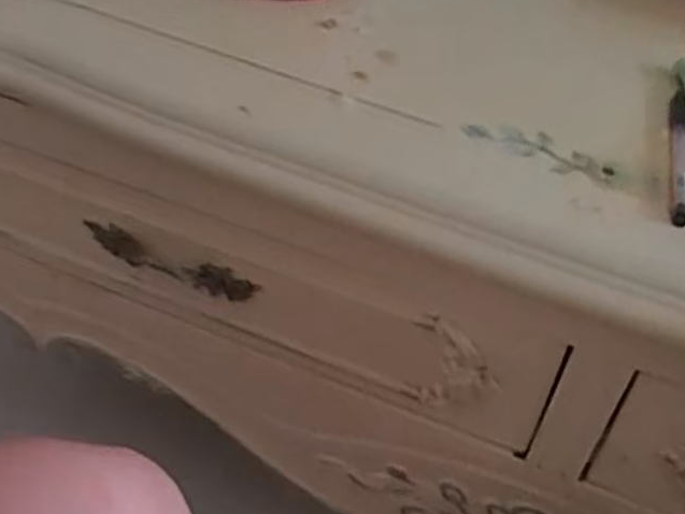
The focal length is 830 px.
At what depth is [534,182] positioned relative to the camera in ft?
1.532

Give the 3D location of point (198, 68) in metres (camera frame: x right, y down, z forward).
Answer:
(-0.092, -0.120, 0.529)

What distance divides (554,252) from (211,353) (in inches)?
12.43

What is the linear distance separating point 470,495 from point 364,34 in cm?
35.2

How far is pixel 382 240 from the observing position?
48.8 cm

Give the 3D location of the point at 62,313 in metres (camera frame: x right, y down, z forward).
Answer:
(-0.244, 0.049, 0.718)

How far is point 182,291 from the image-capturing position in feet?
2.008

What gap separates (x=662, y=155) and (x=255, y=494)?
1.772 feet

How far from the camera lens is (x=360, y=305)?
55.0 centimetres

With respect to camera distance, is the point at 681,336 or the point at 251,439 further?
the point at 251,439

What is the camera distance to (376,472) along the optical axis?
2.181 ft

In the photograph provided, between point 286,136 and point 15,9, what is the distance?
0.819 feet

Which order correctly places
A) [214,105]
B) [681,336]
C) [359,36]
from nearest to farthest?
[681,336] → [214,105] → [359,36]

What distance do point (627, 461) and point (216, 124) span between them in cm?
34.2

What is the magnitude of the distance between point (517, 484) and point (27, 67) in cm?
44.4

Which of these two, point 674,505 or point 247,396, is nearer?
point 674,505

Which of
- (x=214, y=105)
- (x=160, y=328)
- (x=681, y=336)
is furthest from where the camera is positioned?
(x=160, y=328)

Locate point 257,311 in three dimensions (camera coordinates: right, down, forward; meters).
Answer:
(-0.062, 0.040, 0.599)

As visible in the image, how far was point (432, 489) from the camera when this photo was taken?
0.650 metres

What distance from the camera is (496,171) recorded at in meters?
0.465

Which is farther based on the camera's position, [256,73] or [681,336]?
[256,73]

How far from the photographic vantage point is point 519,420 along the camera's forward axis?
0.558 meters

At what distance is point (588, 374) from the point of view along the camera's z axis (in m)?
0.506
